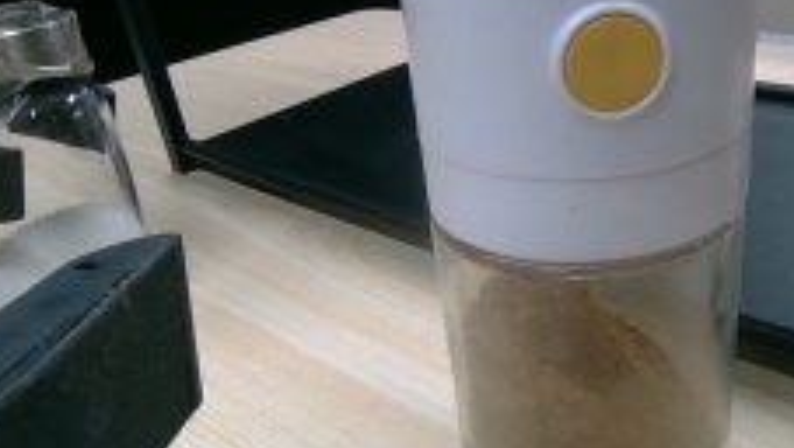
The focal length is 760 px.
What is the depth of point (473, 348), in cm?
15.5
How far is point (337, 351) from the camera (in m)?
0.27
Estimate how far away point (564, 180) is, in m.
0.12
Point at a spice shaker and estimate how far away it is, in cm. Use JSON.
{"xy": [575, 5], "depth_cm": 11.4}
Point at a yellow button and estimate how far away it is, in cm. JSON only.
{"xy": [617, 54], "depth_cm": 11.7}
